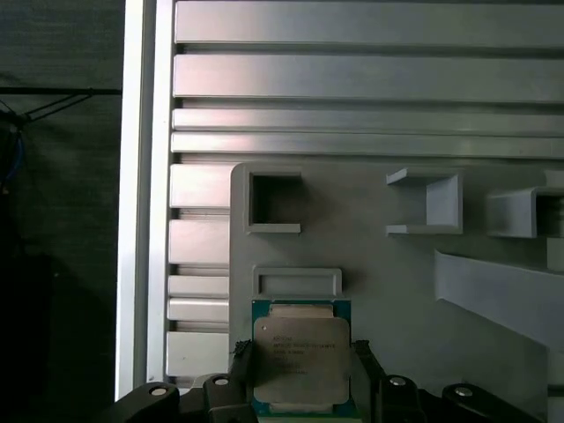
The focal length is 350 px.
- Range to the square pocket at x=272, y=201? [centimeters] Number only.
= 24.1
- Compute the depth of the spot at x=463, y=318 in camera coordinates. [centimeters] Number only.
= 23.7
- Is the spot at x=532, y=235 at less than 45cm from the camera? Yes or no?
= yes
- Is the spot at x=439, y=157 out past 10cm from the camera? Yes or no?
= yes
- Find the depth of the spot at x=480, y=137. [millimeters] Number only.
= 246
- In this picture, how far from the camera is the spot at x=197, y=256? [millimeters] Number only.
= 249
